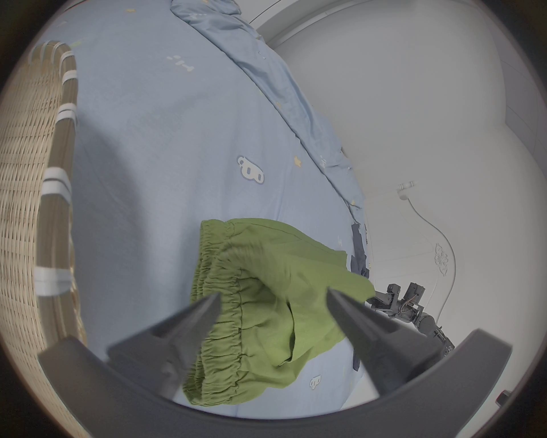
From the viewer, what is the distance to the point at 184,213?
0.125m

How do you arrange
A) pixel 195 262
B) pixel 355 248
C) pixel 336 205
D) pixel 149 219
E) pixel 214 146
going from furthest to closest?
pixel 355 248 → pixel 336 205 → pixel 214 146 → pixel 195 262 → pixel 149 219

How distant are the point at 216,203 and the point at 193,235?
4.4 cm

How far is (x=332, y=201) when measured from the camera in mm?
517

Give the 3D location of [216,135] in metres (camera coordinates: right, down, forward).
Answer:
(-0.076, -0.112, 0.174)

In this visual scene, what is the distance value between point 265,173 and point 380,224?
122.1cm

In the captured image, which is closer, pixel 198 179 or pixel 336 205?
pixel 198 179

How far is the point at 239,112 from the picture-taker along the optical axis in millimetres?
223

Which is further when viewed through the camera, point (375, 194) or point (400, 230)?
point (375, 194)

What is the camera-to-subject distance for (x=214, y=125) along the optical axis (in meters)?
0.174

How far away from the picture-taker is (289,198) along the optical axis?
0.279 metres

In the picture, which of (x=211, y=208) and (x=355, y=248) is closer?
(x=211, y=208)

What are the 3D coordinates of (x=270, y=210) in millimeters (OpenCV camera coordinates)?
(-5, -14, 225)

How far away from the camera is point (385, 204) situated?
1.100 meters

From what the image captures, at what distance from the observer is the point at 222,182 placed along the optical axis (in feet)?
0.550

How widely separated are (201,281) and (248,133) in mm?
232

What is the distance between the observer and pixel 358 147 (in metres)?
1.418

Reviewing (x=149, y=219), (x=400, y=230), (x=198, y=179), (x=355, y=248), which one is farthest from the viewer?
(x=400, y=230)

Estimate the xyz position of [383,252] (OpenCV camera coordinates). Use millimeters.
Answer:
(829, 255, 943)

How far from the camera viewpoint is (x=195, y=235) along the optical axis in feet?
0.423

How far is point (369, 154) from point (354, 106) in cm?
62.1

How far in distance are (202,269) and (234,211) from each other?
0.254 ft

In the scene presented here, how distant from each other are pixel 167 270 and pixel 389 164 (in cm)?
182.9
